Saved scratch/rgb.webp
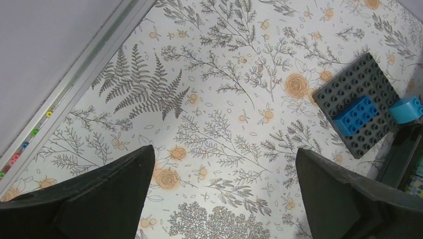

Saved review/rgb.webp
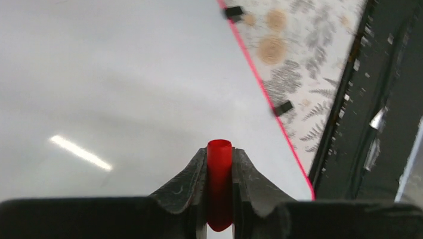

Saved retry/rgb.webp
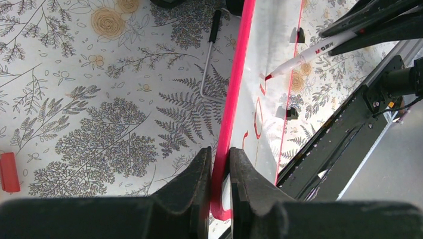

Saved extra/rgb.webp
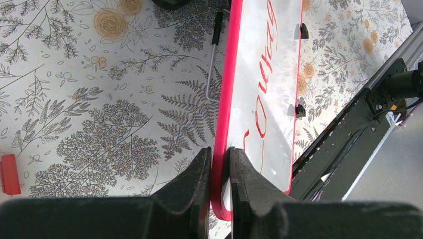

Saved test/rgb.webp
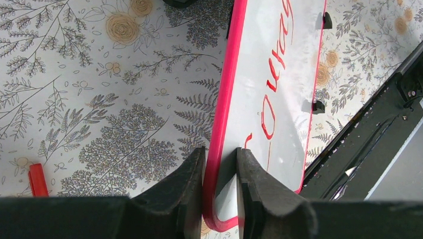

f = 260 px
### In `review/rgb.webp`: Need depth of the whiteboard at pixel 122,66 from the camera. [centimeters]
It's roughly 24.2cm from the lens.

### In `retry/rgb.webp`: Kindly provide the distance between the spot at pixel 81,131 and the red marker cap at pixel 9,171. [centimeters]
Estimated: 7.7cm.

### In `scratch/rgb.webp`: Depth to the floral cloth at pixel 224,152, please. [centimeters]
Roughly 37.9cm from the viewpoint.

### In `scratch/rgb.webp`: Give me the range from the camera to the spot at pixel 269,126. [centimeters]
Somewhere near 39.0cm.

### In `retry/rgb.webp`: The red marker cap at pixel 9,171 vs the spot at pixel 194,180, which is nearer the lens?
The spot at pixel 194,180 is the nearer one.

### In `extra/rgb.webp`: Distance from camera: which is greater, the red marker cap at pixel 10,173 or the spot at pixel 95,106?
I'd go with the spot at pixel 95,106.

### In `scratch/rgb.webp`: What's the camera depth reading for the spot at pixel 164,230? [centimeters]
36.2cm.

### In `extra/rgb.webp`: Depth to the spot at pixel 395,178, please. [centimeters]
Maybe 59.1cm.

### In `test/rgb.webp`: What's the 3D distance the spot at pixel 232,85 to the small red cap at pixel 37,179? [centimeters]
approx 26.7cm

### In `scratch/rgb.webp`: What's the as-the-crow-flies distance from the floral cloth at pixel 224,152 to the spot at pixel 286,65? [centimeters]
My estimate is 16.9cm.

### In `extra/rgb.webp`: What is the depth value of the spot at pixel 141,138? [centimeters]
The depth is 34.0cm.

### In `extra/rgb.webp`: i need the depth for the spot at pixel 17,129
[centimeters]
That's 28.5cm.

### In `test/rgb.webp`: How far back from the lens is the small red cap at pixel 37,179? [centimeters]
29.0cm, roughly.

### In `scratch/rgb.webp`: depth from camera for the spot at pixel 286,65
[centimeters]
39.9cm from the camera.

